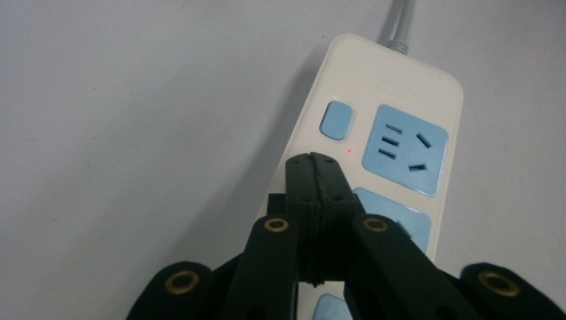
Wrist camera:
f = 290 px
depth at the blue socket @ <405, 147> = 5.0 in.
true width of the blue socket @ <405, 147> = 1.4 in.
the blue switch @ <337, 120> real width = 0.5 in.
depth at the blue switch @ <337, 120> = 5.0 in.
est. distance the blue socket @ <405, 147> to the blue switch @ <337, 120> = 1.3 in.
